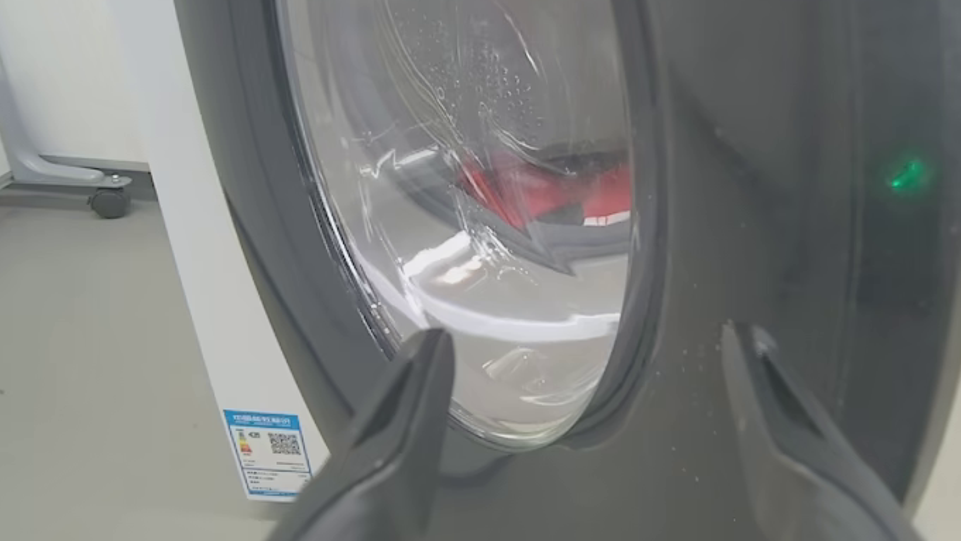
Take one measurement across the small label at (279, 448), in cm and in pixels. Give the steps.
Real size ≈ 6.1 cm
Edges: (237, 459), (304, 443)
Size in pixels = √((304 - 237)² + (459 - 443)²) = 69 px
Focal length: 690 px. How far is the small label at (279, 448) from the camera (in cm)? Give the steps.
Distance from the camera = focal length · real size / size in pixels = 690 · 6.1 / 69 = 61.0 cm
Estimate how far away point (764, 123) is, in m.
0.11
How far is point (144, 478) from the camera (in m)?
0.56
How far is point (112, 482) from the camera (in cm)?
54.9
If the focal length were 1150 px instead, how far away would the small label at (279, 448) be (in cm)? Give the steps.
Distance from the camera = focal length · real size / size in pixels = 1150 · 6.1 / 69 = 101.7 cm
